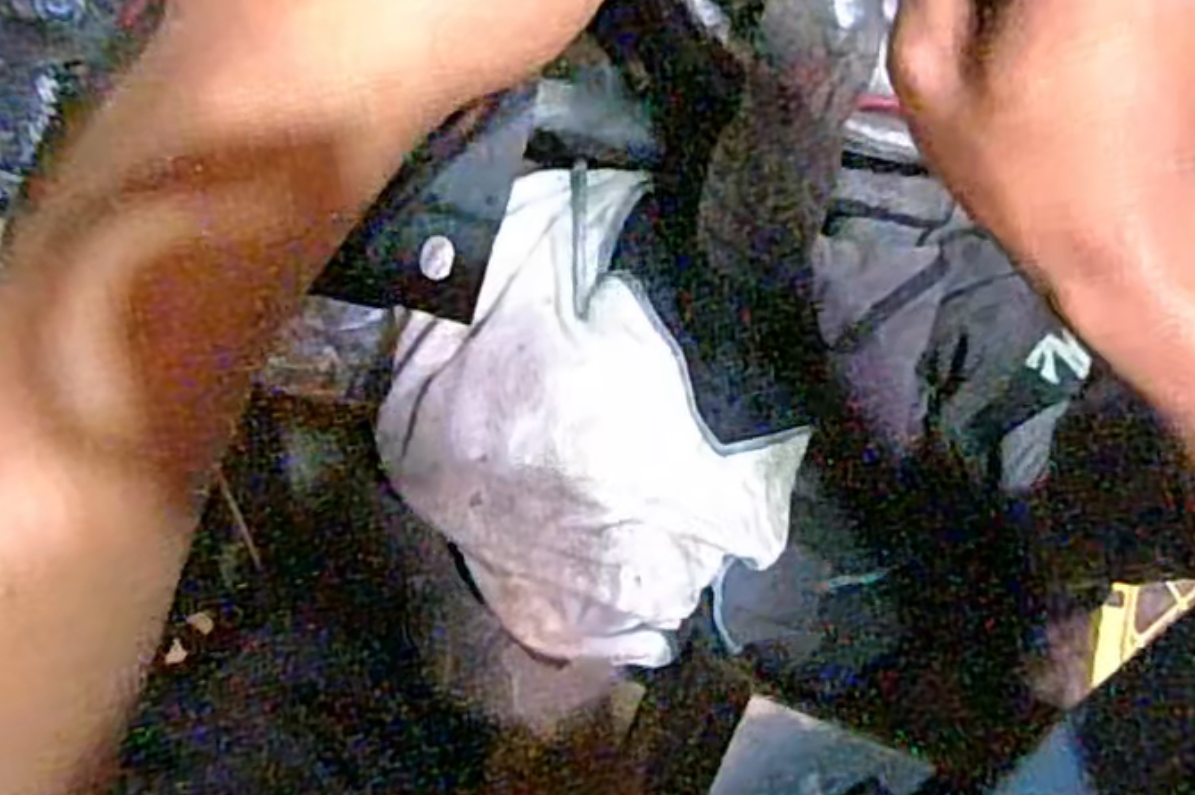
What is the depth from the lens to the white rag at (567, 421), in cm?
63.1
